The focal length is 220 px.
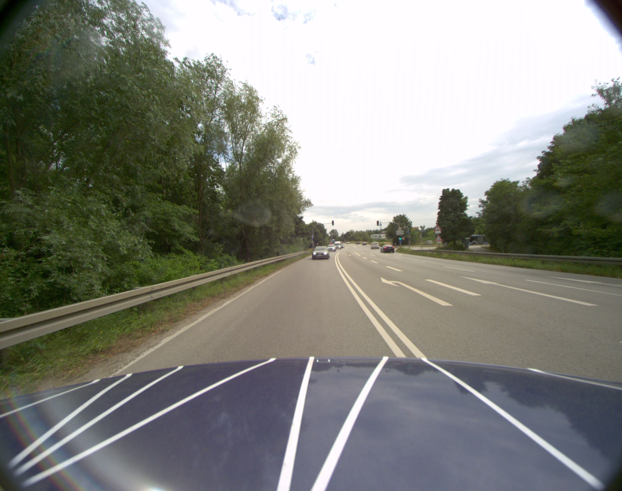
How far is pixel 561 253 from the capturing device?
20.7 meters

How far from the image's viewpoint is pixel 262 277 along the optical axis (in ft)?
36.1

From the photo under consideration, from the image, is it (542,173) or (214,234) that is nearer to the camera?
(214,234)

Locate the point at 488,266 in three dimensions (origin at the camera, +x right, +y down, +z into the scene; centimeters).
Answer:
(1221, 129, 1513)

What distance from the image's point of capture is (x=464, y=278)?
33.4 ft

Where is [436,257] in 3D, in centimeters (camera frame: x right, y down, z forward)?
(1370, 107, 2403)

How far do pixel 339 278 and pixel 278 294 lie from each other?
401 cm

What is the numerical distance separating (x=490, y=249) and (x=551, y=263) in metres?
31.8

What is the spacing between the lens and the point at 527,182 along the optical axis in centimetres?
2664

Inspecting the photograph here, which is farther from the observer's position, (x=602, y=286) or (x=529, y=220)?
(x=529, y=220)

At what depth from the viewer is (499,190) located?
110 ft

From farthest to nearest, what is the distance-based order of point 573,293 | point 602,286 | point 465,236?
point 465,236 → point 602,286 → point 573,293

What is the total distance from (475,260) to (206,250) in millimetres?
21759

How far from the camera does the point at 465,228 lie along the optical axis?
36.1 metres

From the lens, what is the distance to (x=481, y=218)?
1390 inches

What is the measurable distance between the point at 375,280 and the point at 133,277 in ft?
30.3

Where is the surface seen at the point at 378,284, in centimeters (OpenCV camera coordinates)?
(271, 151, 892)

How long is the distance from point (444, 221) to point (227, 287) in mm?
40642

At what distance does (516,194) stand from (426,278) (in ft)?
114

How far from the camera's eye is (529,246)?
85.2 feet

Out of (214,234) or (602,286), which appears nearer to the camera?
(602,286)

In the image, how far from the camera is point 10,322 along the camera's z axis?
13.4 feet

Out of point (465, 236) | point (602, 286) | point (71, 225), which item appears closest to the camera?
point (71, 225)
